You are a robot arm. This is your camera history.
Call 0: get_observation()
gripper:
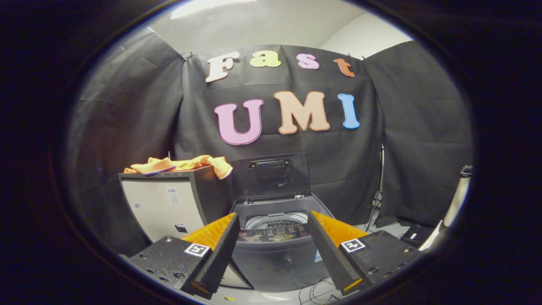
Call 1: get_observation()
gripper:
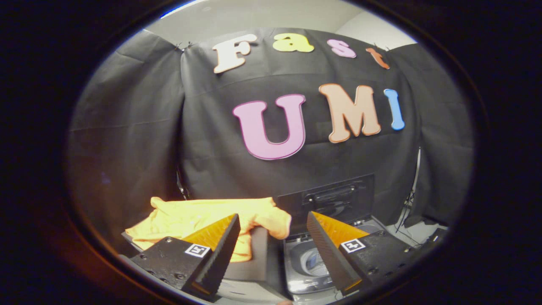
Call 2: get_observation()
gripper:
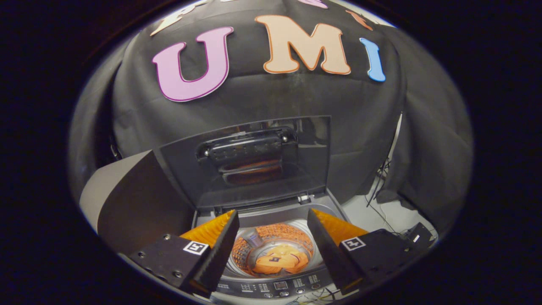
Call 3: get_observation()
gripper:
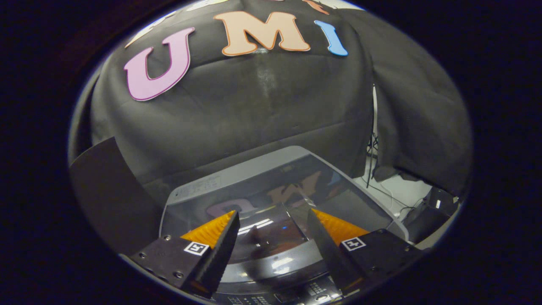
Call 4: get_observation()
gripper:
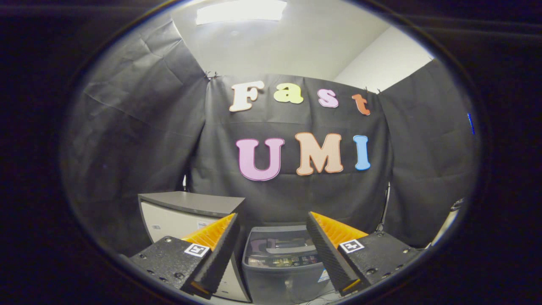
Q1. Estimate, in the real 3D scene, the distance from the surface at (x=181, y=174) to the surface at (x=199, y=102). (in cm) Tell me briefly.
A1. Around 57.5cm, point to point.

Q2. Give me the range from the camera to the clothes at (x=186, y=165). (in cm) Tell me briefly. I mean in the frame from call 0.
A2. 34.5cm from the camera.

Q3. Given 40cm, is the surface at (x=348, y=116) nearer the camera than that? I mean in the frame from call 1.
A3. no

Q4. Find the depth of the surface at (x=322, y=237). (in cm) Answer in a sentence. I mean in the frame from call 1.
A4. It's roughly 8.7cm from the lens.

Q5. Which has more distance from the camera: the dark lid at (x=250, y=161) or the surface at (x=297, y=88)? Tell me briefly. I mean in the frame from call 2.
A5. The surface at (x=297, y=88), I'd say.

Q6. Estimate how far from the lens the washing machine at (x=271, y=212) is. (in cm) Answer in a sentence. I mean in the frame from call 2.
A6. The depth is 31.0cm.

